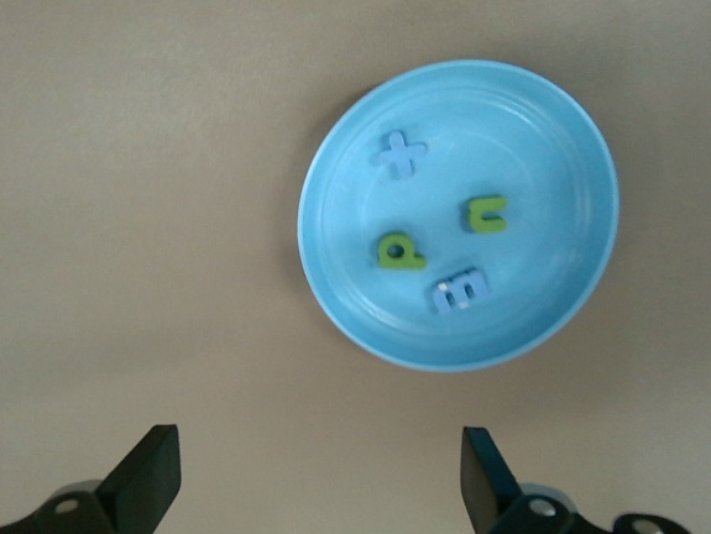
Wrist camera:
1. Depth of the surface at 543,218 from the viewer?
32.1 cm
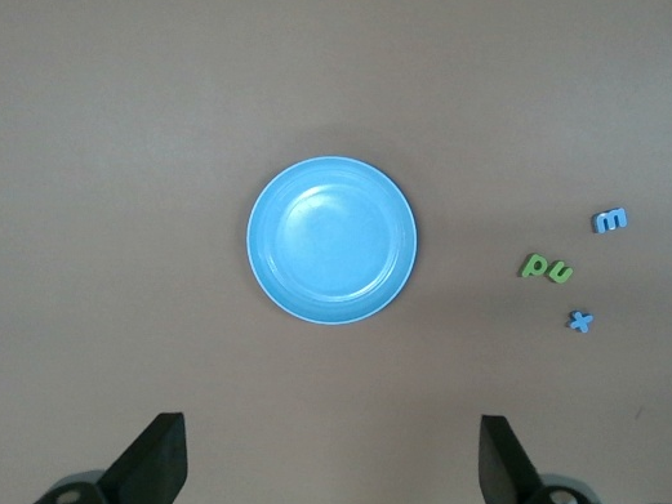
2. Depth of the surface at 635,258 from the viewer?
60.9 cm
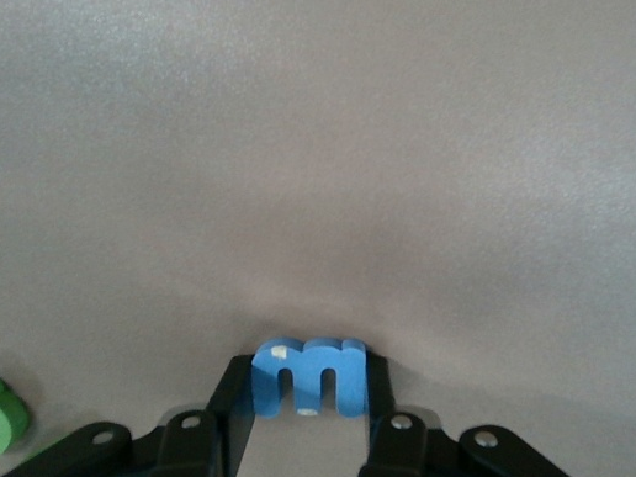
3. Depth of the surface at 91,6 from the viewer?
14.2 cm
